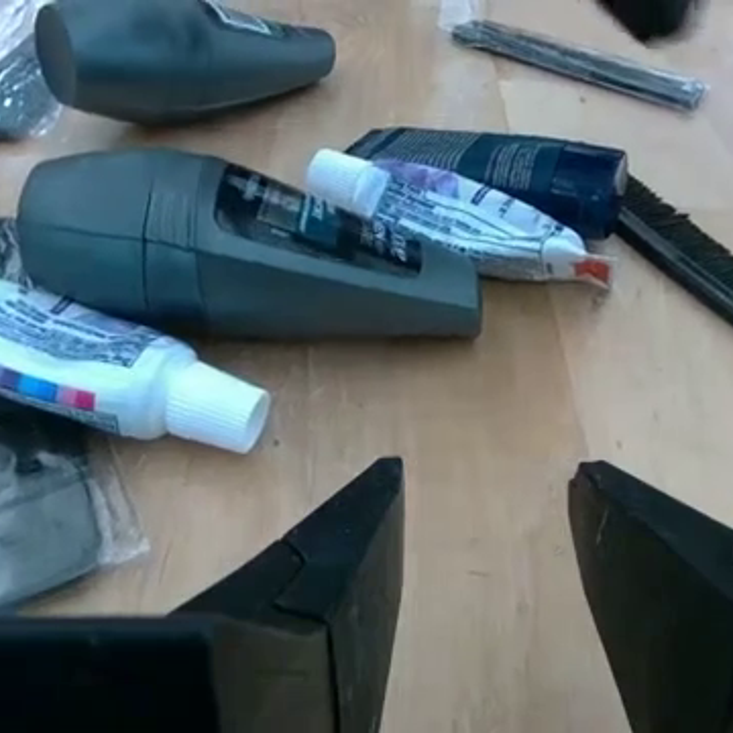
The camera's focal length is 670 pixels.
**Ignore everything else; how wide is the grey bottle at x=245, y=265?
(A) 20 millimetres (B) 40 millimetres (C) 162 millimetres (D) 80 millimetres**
(B) 40 millimetres

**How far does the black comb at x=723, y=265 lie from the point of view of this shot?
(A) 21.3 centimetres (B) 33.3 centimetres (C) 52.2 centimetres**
(A) 21.3 centimetres

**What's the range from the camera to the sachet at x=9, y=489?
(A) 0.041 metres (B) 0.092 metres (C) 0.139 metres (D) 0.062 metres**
(C) 0.139 metres

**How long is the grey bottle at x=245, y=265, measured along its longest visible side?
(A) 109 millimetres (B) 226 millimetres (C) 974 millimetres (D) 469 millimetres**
(A) 109 millimetres

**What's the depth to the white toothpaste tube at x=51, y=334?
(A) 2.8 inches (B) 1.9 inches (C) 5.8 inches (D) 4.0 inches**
(C) 5.8 inches

